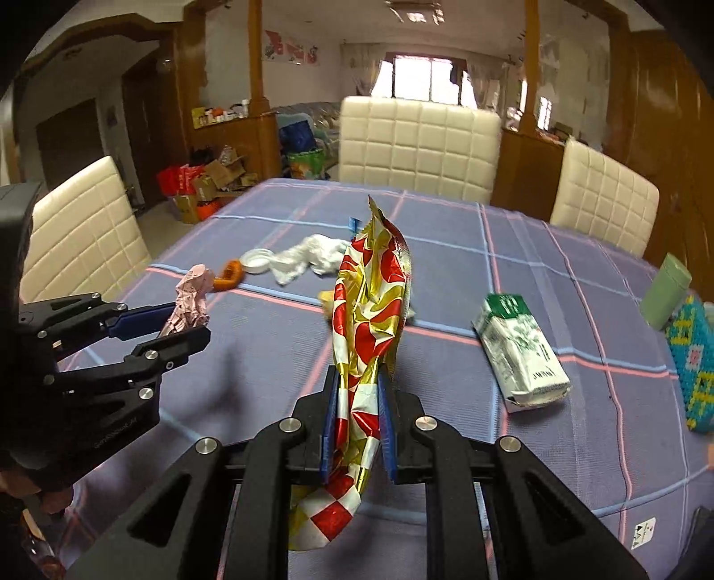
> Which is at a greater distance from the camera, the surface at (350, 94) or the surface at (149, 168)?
surface at (350, 94)
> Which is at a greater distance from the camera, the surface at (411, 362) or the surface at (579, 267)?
surface at (579, 267)
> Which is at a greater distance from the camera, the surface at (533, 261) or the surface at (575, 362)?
surface at (533, 261)
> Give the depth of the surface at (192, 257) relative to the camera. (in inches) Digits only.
14
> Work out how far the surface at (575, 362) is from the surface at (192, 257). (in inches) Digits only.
20
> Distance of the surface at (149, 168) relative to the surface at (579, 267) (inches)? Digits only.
155
